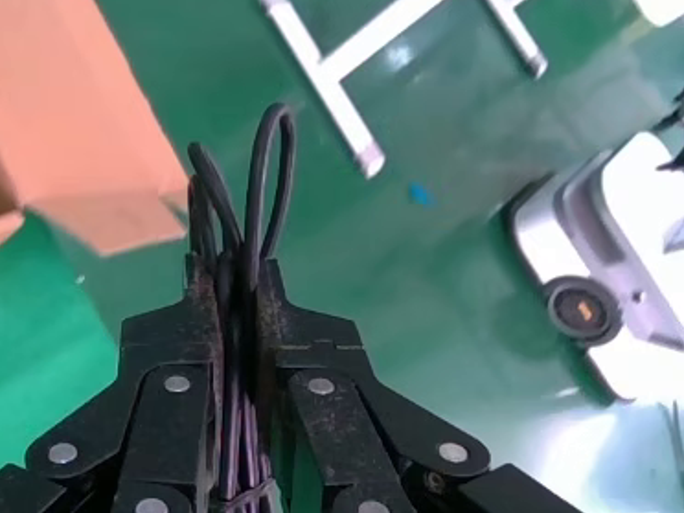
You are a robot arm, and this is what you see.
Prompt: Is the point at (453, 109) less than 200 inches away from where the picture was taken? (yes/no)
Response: yes

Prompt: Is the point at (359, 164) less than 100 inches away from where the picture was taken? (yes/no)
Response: yes

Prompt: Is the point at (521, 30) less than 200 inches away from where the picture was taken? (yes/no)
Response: yes

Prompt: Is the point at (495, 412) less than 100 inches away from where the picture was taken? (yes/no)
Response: yes

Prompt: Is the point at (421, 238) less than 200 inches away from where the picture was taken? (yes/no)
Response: yes

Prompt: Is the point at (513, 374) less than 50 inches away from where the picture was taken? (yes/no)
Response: no

